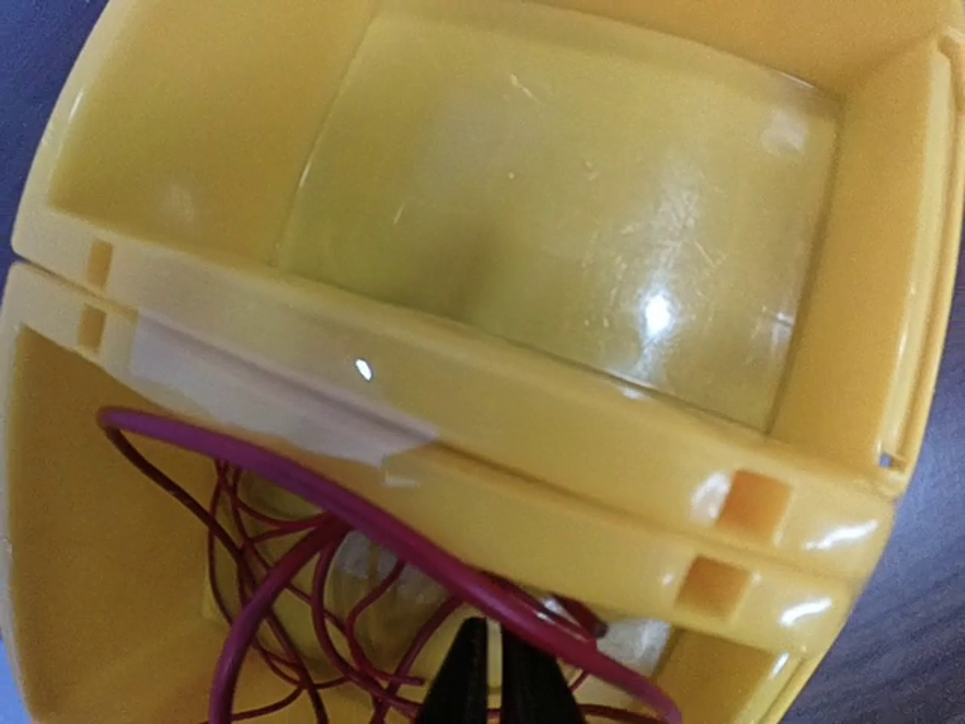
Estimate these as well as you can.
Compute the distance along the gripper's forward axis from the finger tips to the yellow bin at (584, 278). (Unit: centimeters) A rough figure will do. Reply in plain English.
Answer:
Along the tool axis, the yellow bin at (584, 278) sits beyond the tool tip by 6 cm.
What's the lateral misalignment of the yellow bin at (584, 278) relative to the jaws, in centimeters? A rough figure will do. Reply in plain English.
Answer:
Laterally, the yellow bin at (584, 278) lies away from the gripper tips by 2 cm right.
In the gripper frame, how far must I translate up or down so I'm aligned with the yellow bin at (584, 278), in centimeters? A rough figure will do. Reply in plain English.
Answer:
The up/down move of the end effector in its own frame that lines it up with the yellow bin at (584, 278) is 6 cm up.
